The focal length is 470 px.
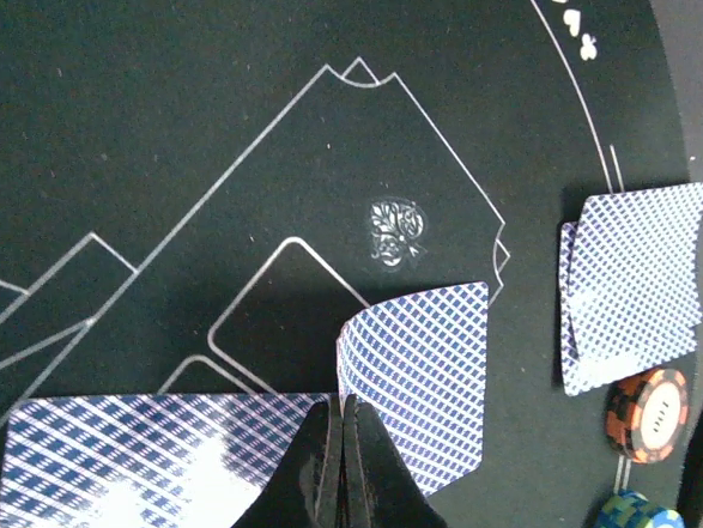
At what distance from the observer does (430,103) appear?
130 mm

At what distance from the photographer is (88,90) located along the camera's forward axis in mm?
89

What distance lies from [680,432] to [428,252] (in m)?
0.177

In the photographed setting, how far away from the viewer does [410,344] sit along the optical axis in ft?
0.425

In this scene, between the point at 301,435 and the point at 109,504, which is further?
the point at 109,504

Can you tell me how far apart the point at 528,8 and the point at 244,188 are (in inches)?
4.20

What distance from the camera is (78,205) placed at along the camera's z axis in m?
0.090

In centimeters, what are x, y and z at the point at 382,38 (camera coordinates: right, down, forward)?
(0.8, -5.8, 12.0)

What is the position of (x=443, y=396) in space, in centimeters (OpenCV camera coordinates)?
(2.7, 3.9, 13.9)

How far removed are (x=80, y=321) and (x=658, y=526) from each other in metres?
0.218

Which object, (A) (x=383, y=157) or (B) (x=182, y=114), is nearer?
(B) (x=182, y=114)

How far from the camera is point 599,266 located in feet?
0.558

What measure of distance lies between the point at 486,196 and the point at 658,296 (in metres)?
0.100

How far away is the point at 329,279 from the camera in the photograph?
120 mm

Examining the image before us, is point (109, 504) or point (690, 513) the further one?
point (690, 513)

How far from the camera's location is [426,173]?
0.432ft

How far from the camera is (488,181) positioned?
143 millimetres

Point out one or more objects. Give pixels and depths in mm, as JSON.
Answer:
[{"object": "red-brown chip", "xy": [649, 416], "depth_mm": 187}, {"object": "teal chip", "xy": [638, 523], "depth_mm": 183}, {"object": "black mat", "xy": [197, 131], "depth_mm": 100}, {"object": "blue-backed playing card", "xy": [423, 357], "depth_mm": 132}]
